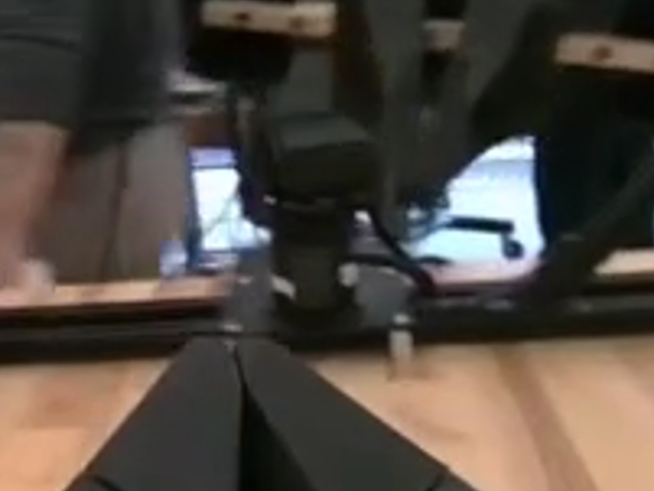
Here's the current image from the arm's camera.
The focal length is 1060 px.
Question: Of pixel 616,73 and pixel 336,284, which one is farther from the camera?
Answer: pixel 336,284

Question: What's the camera's distance to pixel 164,443?
Answer: 7.9 centimetres

Question: Which is the far one, pixel 24,482 or pixel 652,43?
Answer: pixel 24,482

Question: Distance from pixel 353,212 to pixel 164,443?
Answer: 62.2 centimetres

Question: Tell me the distance from the viewpoint to pixel 353,212.
Answer: 69.9 centimetres

Question: How far back from the lens is pixel 349,326?
Answer: 70.4 centimetres

Question: How far are pixel 349,326 and pixel 24,482 from each other?
Answer: 24.4 centimetres

